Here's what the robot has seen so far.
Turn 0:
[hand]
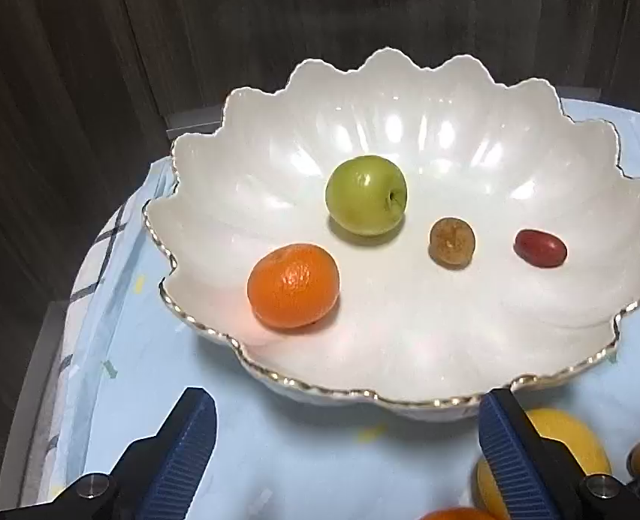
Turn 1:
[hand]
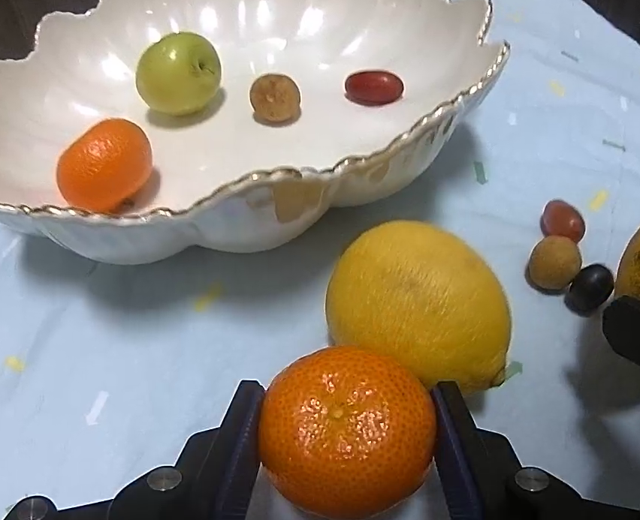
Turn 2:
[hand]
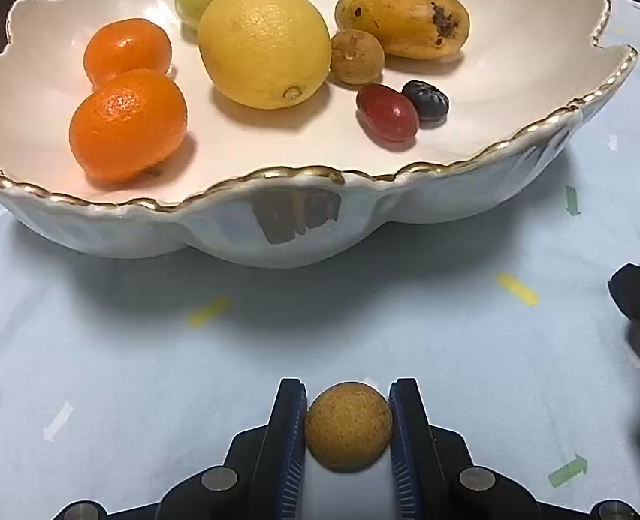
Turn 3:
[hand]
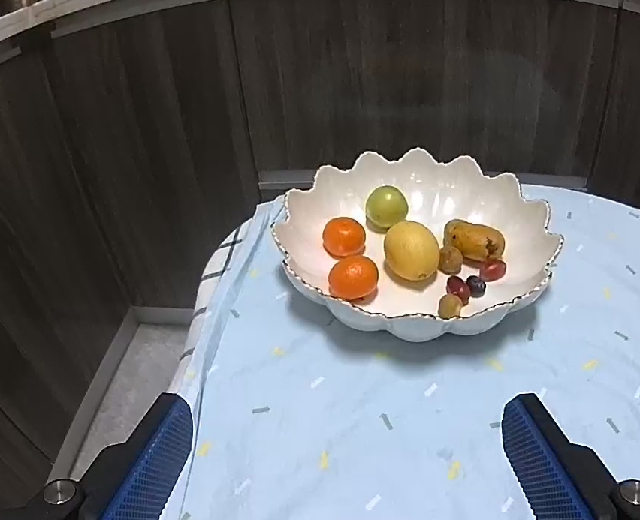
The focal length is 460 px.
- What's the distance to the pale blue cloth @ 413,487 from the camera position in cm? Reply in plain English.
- 29.7 cm, roughly.
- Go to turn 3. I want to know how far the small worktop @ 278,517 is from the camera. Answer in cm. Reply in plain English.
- It's roughly 28.7 cm from the lens.
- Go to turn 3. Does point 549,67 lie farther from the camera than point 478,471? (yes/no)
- yes
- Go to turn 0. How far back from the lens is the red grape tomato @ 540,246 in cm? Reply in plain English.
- I'd estimate 24.9 cm.
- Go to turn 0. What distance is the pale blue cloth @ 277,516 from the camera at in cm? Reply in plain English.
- 18.4 cm.
